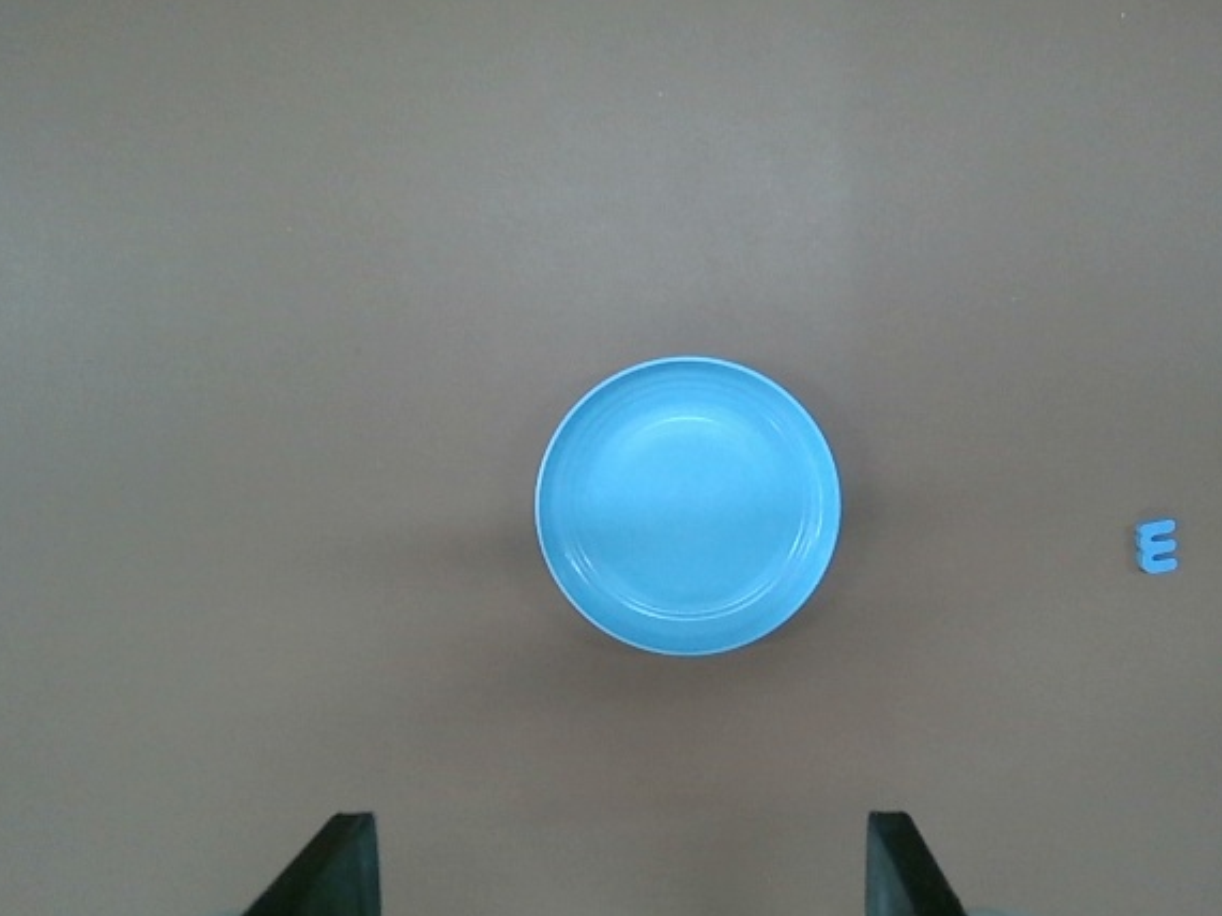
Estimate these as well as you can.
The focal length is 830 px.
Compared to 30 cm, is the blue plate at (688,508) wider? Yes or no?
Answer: no
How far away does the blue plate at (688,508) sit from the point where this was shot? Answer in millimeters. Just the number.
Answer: 556
